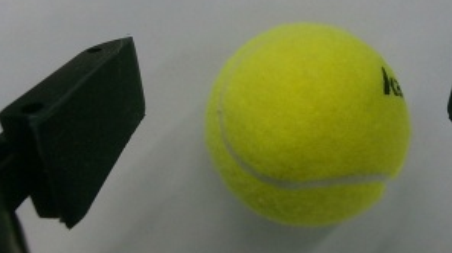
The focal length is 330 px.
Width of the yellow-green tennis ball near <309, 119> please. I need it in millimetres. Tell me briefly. For the yellow-green tennis ball near <309, 119>, the width is 59 millimetres.
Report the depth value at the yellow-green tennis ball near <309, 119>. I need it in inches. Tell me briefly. In camera coordinates, the yellow-green tennis ball near <309, 119> has a depth of 3.2 inches.
